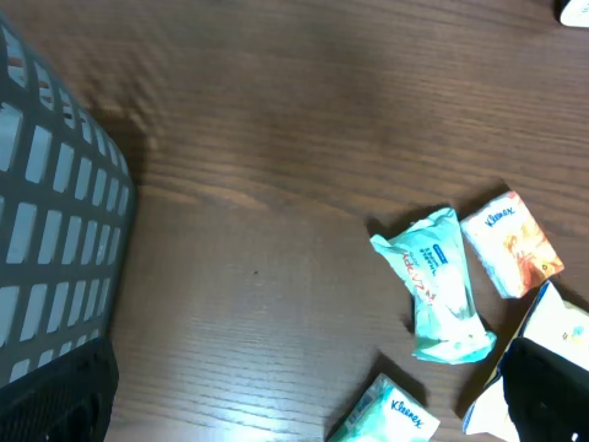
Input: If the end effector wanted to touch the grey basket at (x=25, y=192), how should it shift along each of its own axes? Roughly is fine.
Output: 5 inches to the left; 0 inches up; 3 inches forward
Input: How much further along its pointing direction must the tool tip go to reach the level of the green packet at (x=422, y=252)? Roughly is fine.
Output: approx. 8 inches
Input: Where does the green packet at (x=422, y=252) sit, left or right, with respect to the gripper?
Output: right
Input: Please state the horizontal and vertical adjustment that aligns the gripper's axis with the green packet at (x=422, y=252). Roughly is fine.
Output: 4 inches to the right; 3 inches down
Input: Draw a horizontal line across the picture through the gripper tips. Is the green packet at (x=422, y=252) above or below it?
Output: above
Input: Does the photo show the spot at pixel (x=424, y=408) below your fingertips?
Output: yes
